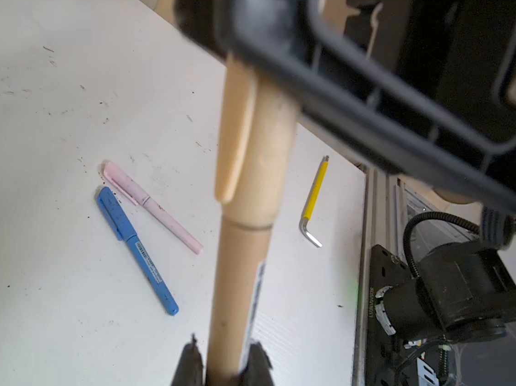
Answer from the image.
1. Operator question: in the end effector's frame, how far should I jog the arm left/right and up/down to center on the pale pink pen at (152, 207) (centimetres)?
Move 7.1 cm left and 7.9 cm down.
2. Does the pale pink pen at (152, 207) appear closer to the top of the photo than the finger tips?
Yes.
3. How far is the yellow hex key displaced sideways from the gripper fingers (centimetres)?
It comes to 14.4 cm right.
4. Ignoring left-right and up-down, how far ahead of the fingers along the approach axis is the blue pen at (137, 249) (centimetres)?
About 18.0 cm.
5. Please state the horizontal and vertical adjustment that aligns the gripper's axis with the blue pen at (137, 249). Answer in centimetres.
The gripper should go 7.9 cm left and 9.5 cm down.
